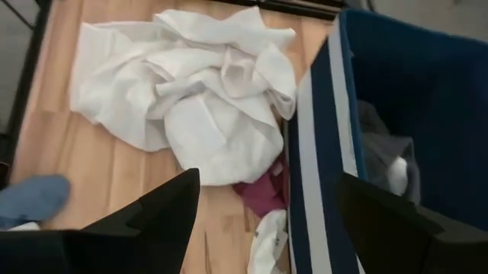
### Moving the white cloth at (181, 76) toward the dark grey garment at (386, 147): is that a move to the left or to the right in this view?
(A) left
(B) right
B

### To land on the dark grey garment at (386, 147), should the white cloth at (181, 76) move up or down on screen?
(A) up
(B) down
B

